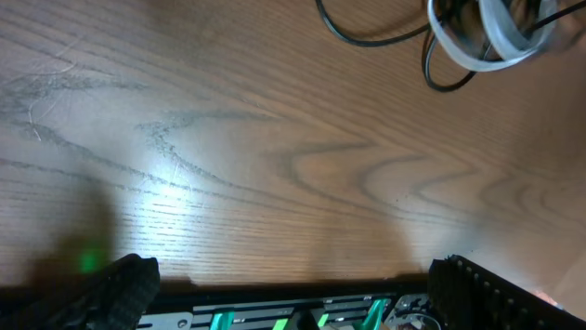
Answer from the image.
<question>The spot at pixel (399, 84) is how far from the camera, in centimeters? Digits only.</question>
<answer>29.1</answer>
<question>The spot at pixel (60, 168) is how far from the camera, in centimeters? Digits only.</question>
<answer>21.5</answer>
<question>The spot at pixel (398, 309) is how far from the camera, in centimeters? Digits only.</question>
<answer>45.9</answer>
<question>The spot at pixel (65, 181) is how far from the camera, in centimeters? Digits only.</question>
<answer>22.1</answer>
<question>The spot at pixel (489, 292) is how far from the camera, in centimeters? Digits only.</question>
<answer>6.9</answer>
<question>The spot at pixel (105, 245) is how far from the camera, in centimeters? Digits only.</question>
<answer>25.7</answer>
